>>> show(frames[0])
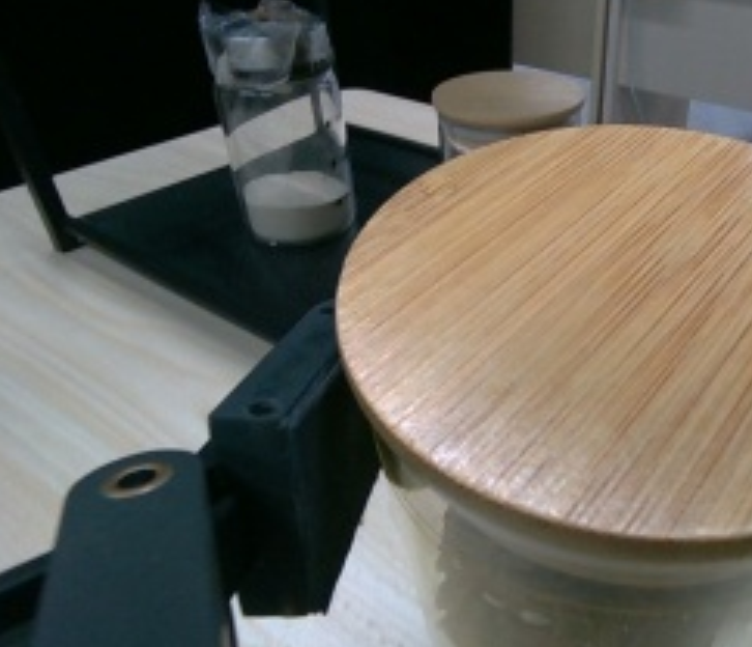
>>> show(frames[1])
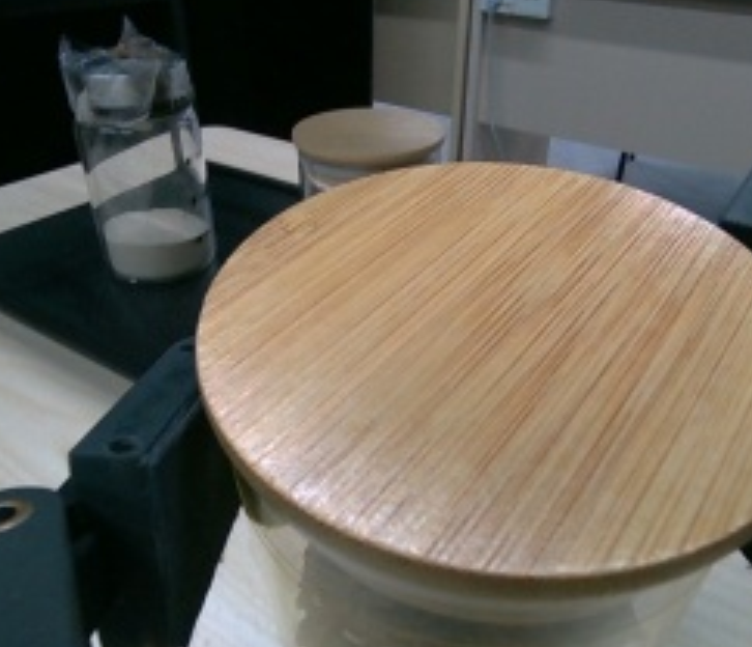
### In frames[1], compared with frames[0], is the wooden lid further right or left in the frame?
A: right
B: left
B

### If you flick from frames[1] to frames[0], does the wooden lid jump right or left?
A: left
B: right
B

